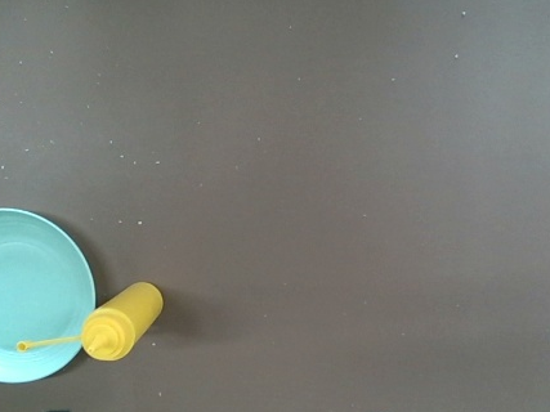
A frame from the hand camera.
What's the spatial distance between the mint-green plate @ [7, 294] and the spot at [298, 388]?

approximately 355mm

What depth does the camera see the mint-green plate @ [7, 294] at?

approximately 556mm

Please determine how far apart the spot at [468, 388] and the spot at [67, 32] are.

approximately 609mm

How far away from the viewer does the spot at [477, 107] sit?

approximately 567mm

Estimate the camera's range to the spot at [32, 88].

approximately 557mm

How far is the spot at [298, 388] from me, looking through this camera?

approximately 569mm

